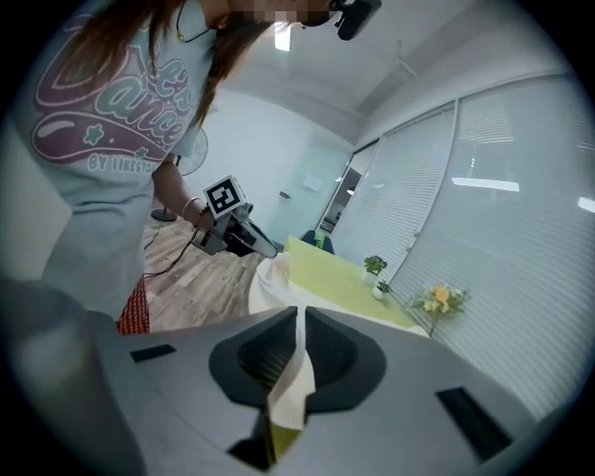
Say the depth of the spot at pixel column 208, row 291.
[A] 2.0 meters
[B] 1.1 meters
[B]
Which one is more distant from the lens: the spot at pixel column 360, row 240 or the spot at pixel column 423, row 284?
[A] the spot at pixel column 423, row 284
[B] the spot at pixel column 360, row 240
[B]
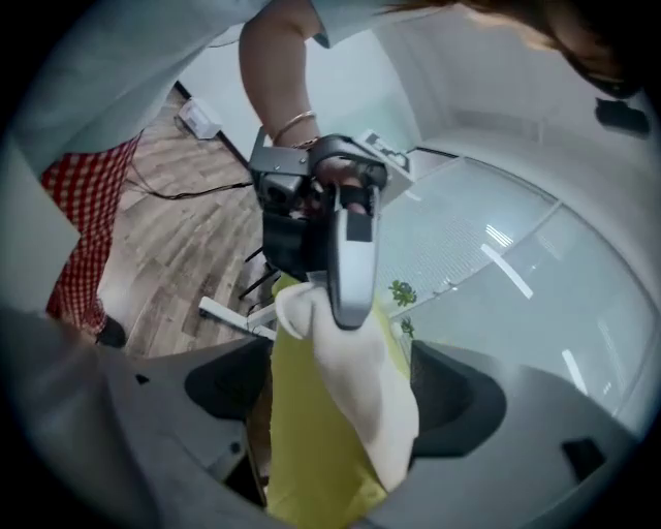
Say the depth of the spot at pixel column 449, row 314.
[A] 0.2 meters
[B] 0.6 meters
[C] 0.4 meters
[B]
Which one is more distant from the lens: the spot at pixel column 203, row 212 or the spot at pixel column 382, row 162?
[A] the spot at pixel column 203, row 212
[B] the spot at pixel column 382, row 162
[A]
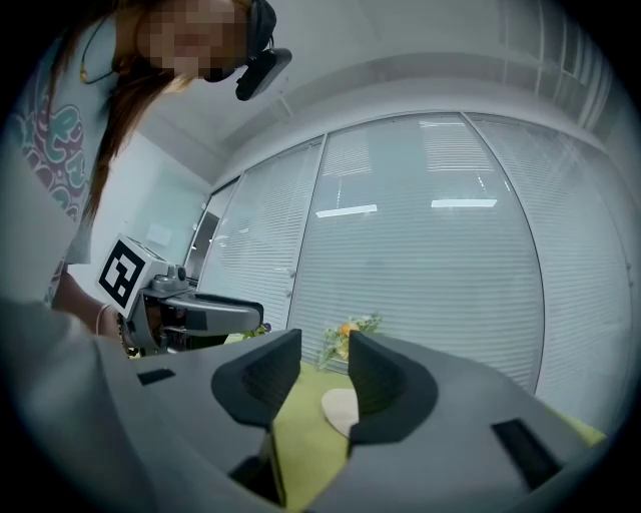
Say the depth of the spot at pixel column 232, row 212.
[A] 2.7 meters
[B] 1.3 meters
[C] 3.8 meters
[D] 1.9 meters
[B]
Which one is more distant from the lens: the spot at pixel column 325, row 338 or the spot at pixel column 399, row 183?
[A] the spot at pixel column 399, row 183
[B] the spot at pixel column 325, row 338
[A]
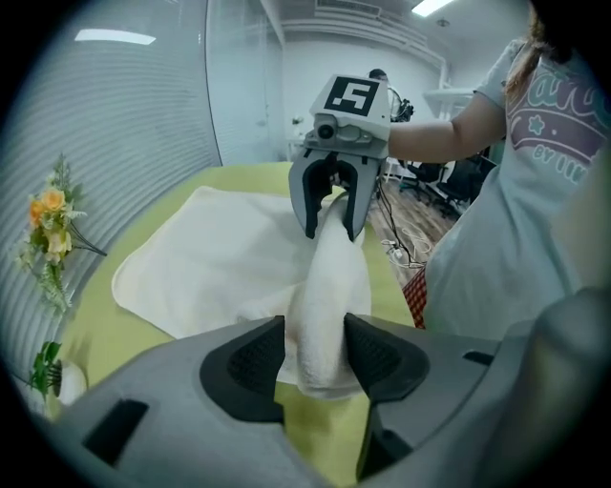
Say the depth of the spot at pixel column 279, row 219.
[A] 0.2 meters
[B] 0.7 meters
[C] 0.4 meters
[A]
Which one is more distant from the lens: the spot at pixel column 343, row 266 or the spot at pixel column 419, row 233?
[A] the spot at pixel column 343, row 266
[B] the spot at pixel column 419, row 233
[B]
